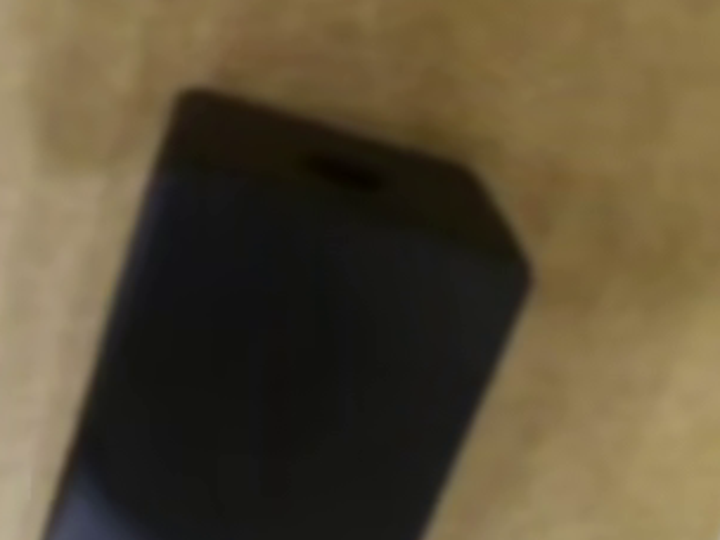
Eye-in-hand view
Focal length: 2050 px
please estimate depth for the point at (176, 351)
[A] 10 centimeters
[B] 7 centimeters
A
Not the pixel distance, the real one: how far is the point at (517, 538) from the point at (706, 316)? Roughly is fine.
2 centimeters
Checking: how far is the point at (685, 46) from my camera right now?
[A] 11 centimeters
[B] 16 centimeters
A
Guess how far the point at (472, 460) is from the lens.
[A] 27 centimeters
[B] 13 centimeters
B
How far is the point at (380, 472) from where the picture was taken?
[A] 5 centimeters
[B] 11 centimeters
B
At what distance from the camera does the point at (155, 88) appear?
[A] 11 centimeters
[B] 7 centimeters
A
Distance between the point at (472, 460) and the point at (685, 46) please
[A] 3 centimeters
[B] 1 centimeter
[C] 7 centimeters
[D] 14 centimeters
A
